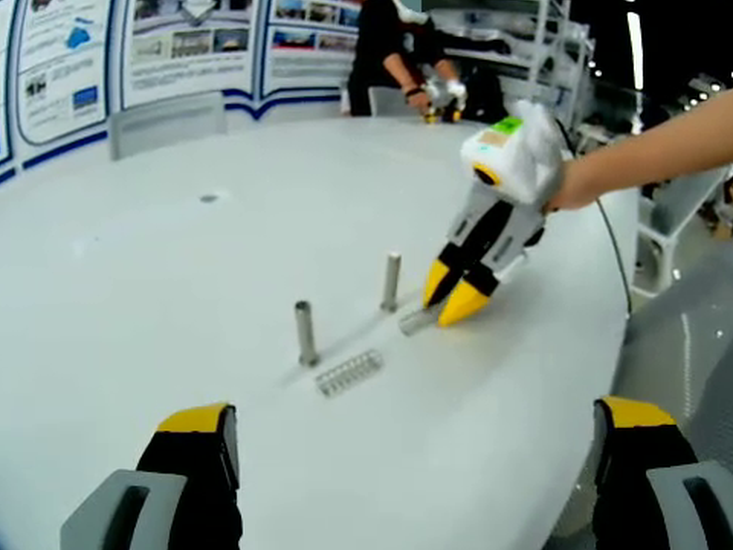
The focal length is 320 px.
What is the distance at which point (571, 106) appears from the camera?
8.180 feet

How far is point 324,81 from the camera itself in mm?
2240

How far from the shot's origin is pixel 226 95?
179.7cm

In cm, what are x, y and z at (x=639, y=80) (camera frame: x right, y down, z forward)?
(402.8, -294.0, 288.8)

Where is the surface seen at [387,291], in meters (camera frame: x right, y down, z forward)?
(0.019, 0.015, 0.293)

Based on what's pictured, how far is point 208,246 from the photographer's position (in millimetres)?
378

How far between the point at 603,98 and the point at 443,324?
5.520 meters

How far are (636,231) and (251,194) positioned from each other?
0.785 m

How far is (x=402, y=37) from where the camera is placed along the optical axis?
123.1 centimetres

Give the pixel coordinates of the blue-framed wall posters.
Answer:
(196,9)

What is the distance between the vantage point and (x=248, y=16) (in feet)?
5.037

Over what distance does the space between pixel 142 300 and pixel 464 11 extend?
13.404ft

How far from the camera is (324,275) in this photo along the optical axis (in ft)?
1.131

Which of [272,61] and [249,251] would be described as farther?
[272,61]

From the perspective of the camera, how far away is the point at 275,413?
20.9 centimetres

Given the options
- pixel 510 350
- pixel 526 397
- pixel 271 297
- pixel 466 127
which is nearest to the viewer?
pixel 526 397

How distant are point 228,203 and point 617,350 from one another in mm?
570

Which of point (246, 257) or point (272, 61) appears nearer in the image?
point (246, 257)
